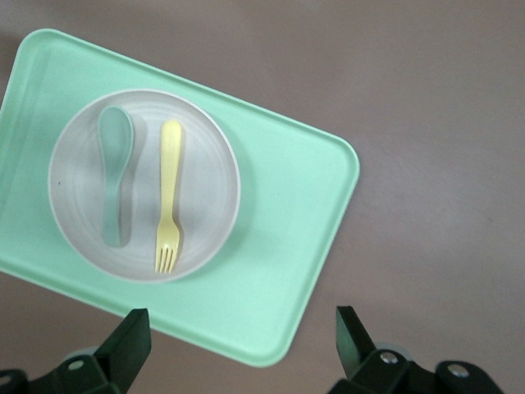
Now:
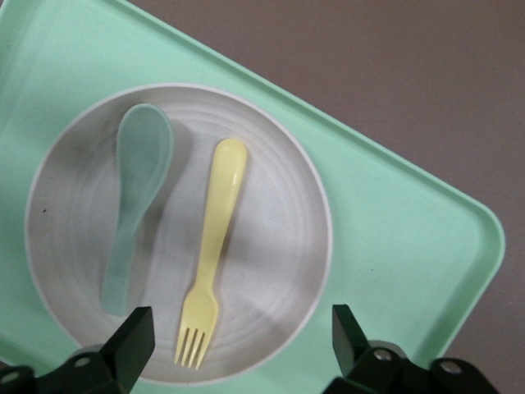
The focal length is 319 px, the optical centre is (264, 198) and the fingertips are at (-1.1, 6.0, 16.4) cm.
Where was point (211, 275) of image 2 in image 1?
[170, 212]
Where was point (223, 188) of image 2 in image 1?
[169, 153]
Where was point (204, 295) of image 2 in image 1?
[169, 226]
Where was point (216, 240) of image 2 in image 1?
[170, 188]
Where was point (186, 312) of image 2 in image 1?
[159, 238]
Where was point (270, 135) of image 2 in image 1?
[194, 113]
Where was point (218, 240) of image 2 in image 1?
[171, 188]
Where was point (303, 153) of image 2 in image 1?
[213, 122]
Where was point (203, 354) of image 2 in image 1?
[173, 262]
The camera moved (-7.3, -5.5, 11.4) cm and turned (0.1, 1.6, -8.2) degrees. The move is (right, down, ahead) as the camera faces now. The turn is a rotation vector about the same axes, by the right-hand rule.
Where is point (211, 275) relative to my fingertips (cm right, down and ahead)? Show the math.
In image 1: (170, 212)
Lens distortion: small
With the camera's turn undone = (170, 212) rotated by (-0.1, -1.6, 8.2) degrees = (159, 198)
Disparity in y = 198 - 275 = -77 px
Pixels from centre = 198 - 198 = 0 px
Depth = (focal length * move down - pixels from centre * move ahead) / disparity = (319 * (-5.5) - 0 * 11.4) / (-77) = (-1754.5 - 0) / (-77) = -1754.5 / (-77) = 22.8 cm
Right of the camera = (x - centre x) * depth / focal length = (211 - 264) * 22.8 / 319 = -3.8 cm
Down from the camera = (y - centre y) * depth / focal length = (275 - 198) * 22.8 / 319 = 5.5 cm
Offset = (right, down, depth) - fingertips = (-3.8, 5.5, 22.8) - (-1.1, 6.0, 16.4) = (-2.7, -0.5, 6.4) cm
Between the fingers? no
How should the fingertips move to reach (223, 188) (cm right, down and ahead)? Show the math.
In image 1: (169, 153)
Lens distortion: small
With the camera's turn undone = (169, 153) rotated by (-0.1, -1.6, 8.2) degrees = (167, 139)
Disparity in x = 167 - 223 = -56 px
Pixels from centre = 167 - 264 = -97 px
Depth = (focal length * move right - pixels from centre * move ahead) / disparity = (319 * (-7.3) - (-97) * 11.4) / (-56) = (-2328.7 - (-1105.8)) / (-56) = -1222.9 / (-56) = 21.8 cm
Right of the camera = (x - centre x) * depth / focal length = (223 - 264) * 21.8 / 319 = -2.8 cm
Down from the camera = (y - centre y) * depth / focal length = (188 - 198) * 21.8 / 319 = -0.7 cm
Offset = (right, down, depth) - fingertips = (-2.8, -0.7, 21.8) - (-1.1, 6.0, 16.4) = (-1.7, -6.7, 5.4) cm
Between the fingers? no
